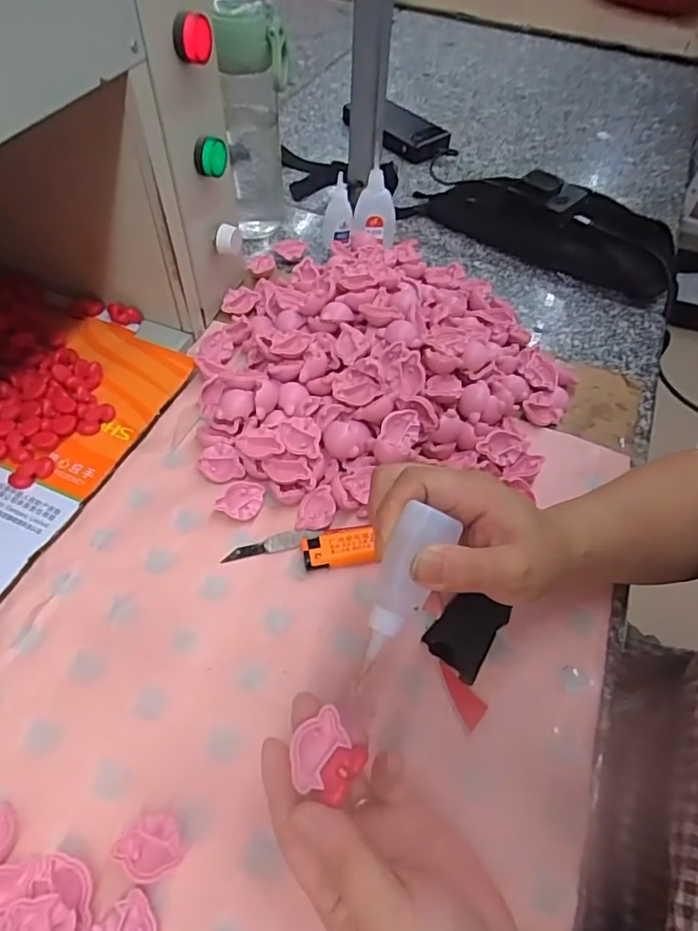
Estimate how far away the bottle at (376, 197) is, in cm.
60.3
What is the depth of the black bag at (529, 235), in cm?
66.9
